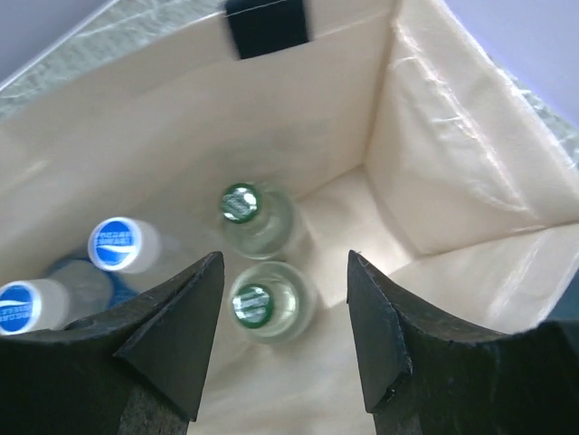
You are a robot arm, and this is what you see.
Q: Taking min over x of the image's centre point and the canvas bag at (411, 154), which would be picked, the object or the centre?
A: the centre
Q: In image coordinates where y increases downward, which object has the bigger y value: the green-capped bottle at (272, 298) or the bottle cap at (242, 198)?
A: the green-capped bottle
